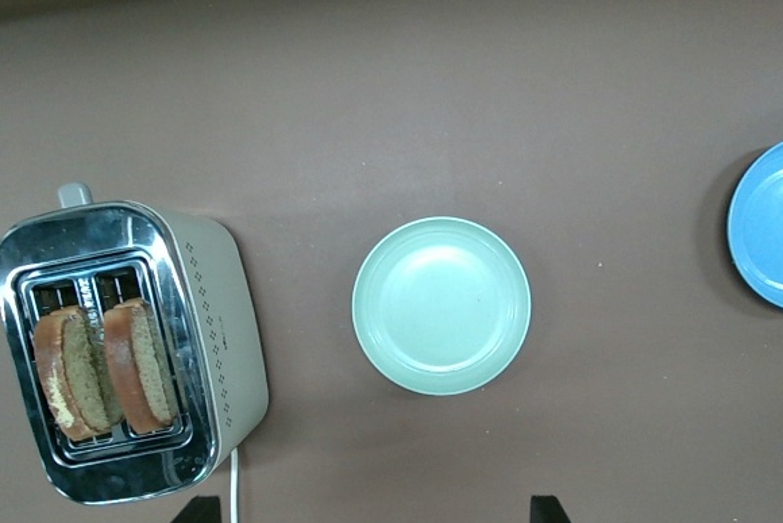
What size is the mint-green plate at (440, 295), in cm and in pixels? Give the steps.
Real size ≈ 19.7 cm
Edge pixels: (353, 306), (529, 306)
Size in pixels = 529 - 353 = 176 px
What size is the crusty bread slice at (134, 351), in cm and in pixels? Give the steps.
Real size ≈ 10.1 cm
Edge pixels: (122, 303), (154, 430)
Size in pixels = √((154 - 122)² + (430 - 303)²) = 131 px
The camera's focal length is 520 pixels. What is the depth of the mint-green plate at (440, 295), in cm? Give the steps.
Depth = focal length × real size / size in pixels = 520 × 19.7 / 176 = 58.2 cm
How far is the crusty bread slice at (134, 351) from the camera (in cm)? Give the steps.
Depth = focal length × real size / size in pixels = 520 × 10.1 / 131 = 40.1 cm
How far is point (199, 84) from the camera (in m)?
0.58
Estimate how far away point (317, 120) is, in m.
0.59
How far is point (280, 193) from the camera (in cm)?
59.3
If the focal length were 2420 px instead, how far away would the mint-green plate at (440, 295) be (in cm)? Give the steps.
Depth = focal length × real size / size in pixels = 2420 × 19.7 / 176 = 270.9 cm
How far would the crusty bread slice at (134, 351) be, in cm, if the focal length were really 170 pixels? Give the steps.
Depth = focal length × real size / size in pixels = 170 × 10.1 / 131 = 13.1 cm
